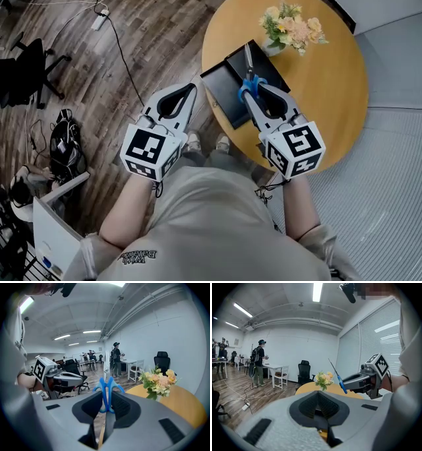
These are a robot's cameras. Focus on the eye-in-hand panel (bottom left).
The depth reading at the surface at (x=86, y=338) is 5.00 meters.
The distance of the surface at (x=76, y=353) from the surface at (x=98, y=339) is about 3.00 meters.
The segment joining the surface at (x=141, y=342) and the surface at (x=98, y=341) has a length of 4.79 meters.
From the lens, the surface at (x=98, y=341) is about 5.48 meters away.
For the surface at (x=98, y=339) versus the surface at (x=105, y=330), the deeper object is the surface at (x=98, y=339).
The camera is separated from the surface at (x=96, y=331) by 3.09 meters.
